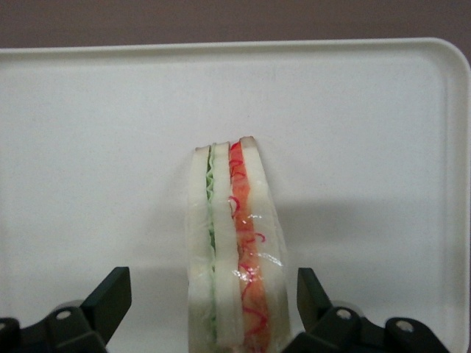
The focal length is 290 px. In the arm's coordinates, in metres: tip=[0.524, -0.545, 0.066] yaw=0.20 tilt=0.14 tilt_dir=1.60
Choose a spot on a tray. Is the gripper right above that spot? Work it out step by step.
Tray: at (357, 123)
Spot straight below the gripper: (216, 271)
Error right in the image ≈ 0.109 m
Error up in the image ≈ 0.093 m
Image right, in the arm's axes = (cos(yaw), sin(yaw)) = (cos(0.20), sin(0.20)) = (0.980, 0.199)
Image up, in the arm's axes = (-sin(yaw), cos(yaw)) = (-0.199, 0.980)
Move = error right · image right + error up · image up = 0.109 · (0.980, 0.199) + 0.093 · (-0.199, 0.980) = (0.088, 0.113) m
New position = tip + move = (0.524, -0.545) + (0.088, 0.113) = (0.612, -0.432) m
Distance to move = √(0.088² + 0.113²) = 0.143 m
Lined up (within 0.02 m)? 0.143 ≥ 0.02, so no
